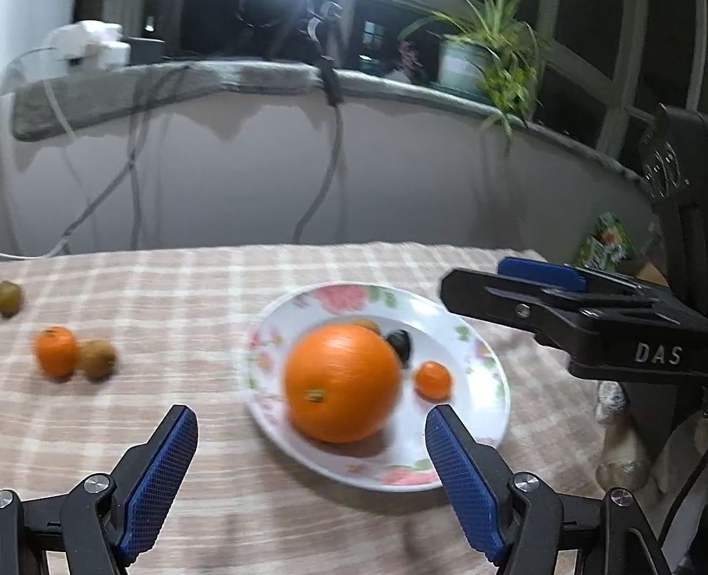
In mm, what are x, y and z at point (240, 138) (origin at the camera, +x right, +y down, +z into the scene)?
(-147, -203, 441)

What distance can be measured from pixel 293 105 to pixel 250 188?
13.3 centimetres

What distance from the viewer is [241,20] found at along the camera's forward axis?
2.984 ft

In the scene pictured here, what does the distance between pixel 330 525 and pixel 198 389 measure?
123 millimetres

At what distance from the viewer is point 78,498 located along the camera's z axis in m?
0.053

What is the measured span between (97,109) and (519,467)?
22.74 inches

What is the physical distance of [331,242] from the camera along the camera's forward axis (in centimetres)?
58.5

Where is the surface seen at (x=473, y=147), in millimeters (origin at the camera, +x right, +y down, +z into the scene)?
(206, -236, 555)

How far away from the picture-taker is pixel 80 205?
1.319ft

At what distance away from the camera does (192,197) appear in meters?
0.465

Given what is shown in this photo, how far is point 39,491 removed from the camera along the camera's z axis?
119 millimetres

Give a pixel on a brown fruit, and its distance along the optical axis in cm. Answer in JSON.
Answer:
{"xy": [97, 360], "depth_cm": 19.3}

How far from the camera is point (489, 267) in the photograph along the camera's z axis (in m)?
0.450

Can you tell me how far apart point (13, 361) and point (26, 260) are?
6.48 inches

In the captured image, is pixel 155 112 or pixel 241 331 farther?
pixel 155 112

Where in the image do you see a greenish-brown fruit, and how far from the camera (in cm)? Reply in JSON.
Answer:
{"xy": [9, 296], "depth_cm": 20.9}

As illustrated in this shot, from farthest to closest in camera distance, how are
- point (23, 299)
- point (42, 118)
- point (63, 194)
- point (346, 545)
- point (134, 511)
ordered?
point (63, 194) → point (42, 118) → point (23, 299) → point (346, 545) → point (134, 511)

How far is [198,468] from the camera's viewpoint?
17.0 cm

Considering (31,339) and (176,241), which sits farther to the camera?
(176,241)
